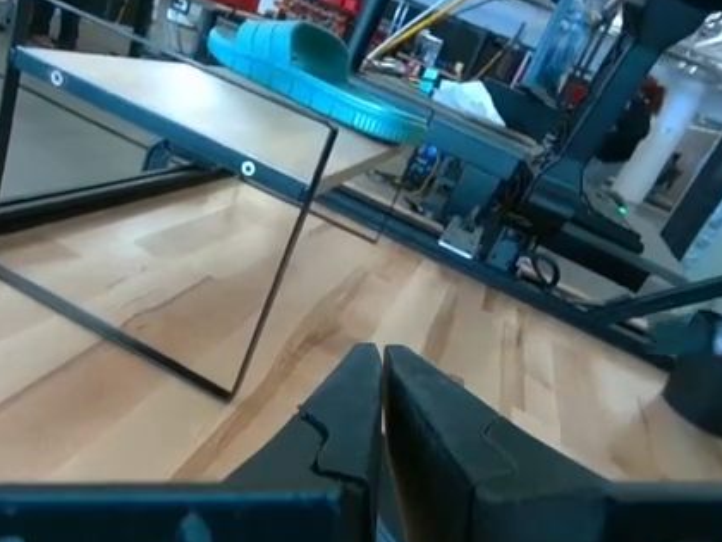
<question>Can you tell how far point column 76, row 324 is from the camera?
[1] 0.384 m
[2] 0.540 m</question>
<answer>[1] 0.384 m</answer>
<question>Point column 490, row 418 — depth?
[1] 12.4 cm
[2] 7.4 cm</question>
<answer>[2] 7.4 cm</answer>
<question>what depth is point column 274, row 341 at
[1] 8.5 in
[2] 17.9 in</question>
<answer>[2] 17.9 in</answer>
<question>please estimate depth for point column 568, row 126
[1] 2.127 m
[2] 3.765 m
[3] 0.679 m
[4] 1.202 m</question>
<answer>[3] 0.679 m</answer>
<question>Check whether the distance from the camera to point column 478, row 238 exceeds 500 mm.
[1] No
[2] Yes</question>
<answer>[2] Yes</answer>
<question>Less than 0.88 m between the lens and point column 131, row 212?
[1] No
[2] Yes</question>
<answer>[2] Yes</answer>
